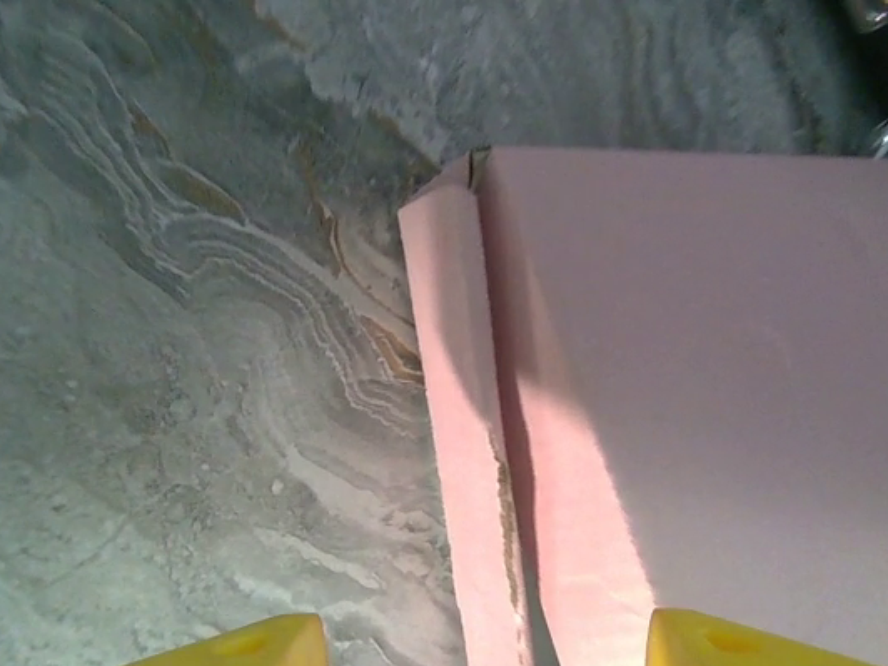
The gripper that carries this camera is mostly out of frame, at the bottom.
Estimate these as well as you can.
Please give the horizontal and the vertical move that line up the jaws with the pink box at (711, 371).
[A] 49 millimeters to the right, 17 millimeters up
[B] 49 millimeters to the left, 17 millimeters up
[A] 49 millimeters to the right, 17 millimeters up

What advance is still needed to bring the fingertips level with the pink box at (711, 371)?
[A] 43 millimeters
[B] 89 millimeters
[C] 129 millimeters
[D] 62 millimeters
[D] 62 millimeters

